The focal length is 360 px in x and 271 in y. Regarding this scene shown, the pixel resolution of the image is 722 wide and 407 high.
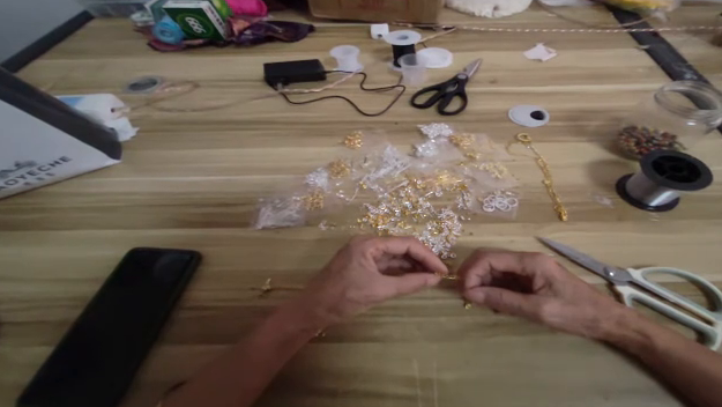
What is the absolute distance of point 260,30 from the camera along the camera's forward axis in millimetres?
665

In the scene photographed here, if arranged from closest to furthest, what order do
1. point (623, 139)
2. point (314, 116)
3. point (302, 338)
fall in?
1. point (302, 338)
2. point (623, 139)
3. point (314, 116)

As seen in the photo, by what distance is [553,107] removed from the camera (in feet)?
1.541

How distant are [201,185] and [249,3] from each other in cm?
55.1

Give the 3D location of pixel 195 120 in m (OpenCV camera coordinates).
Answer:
(-0.243, -0.168, 0.566)

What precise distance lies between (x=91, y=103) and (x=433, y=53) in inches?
20.91

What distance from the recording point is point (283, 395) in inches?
13.44

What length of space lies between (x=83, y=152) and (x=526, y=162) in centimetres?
54.8

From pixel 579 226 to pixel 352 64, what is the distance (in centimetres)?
47.7

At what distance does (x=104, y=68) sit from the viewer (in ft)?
2.250

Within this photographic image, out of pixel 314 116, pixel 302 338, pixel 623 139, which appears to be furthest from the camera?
pixel 314 116

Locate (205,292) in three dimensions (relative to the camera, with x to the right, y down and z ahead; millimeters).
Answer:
(-144, 109, 404)

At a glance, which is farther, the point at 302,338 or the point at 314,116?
the point at 314,116

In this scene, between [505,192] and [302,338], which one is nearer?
[302,338]

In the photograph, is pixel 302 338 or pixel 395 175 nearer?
pixel 302 338

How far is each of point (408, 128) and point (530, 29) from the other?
1.377 feet

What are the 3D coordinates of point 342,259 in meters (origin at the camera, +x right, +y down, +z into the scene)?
(-0.012, 0.057, 0.307)

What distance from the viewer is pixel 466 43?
58.6 cm

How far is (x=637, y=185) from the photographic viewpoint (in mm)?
367

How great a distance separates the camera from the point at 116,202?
0.495 meters

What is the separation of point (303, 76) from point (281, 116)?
0.100m

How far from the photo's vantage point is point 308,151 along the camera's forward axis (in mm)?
487

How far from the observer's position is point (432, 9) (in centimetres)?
60.8
